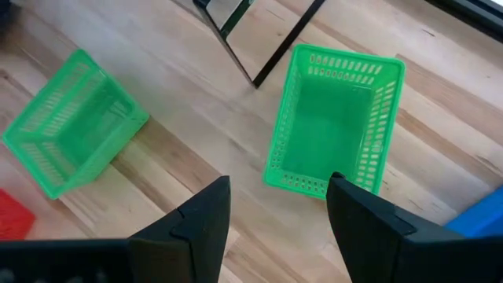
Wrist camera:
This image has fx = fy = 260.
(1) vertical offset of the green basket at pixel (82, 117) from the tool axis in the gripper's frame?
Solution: down: 1.6in
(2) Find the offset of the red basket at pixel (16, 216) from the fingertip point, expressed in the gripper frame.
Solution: left: 13.4in / down: 6.4in / forward: 7.6in
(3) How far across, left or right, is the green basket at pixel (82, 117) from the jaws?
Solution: left: 10.4in
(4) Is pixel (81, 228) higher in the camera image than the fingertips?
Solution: no
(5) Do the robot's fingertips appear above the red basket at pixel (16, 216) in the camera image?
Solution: yes
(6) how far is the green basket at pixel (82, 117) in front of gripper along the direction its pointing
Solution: 10.3in
